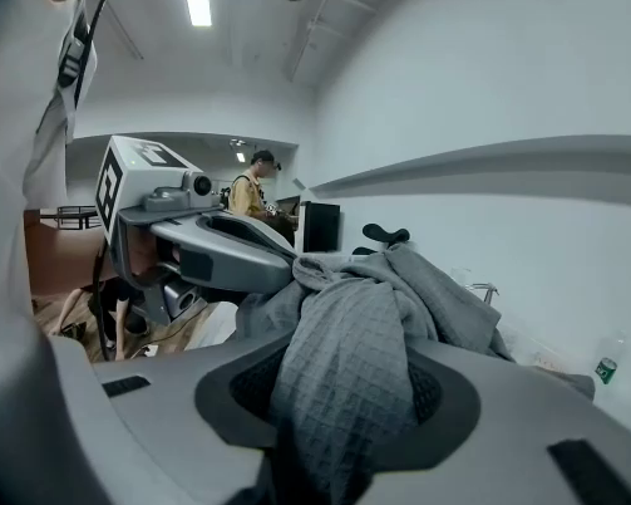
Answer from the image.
(1) How much distance separates the camera from the point at <360, 133>? Don't use digits.
Solution: one hundred twenty-seven centimetres
(2) What depth would a depth sensor at the camera report for the point at <323, 248>? Don't use digits.
Solution: one hundred eighty-nine centimetres
(3) Has the point at <361, 200> got more than 270 centimetres of space between it and the camera? (yes/no)
Solution: no
